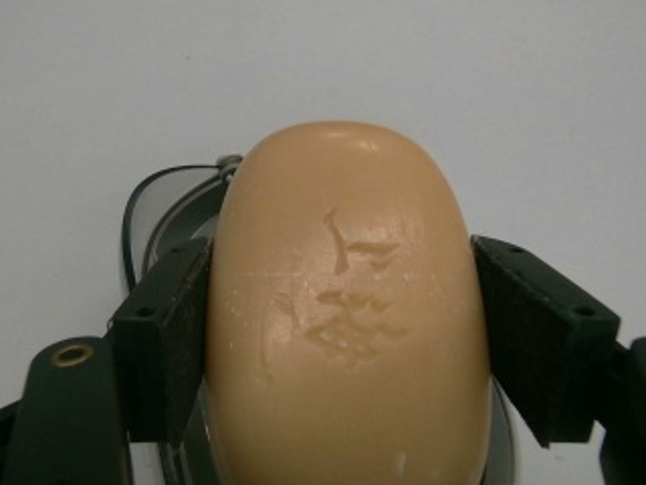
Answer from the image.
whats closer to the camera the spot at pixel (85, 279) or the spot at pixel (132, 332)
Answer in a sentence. The spot at pixel (132, 332) is closer to the camera.
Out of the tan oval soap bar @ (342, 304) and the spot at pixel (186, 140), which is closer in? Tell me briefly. Should be the tan oval soap bar @ (342, 304).
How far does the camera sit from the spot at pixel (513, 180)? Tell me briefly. Approximately 217 mm.
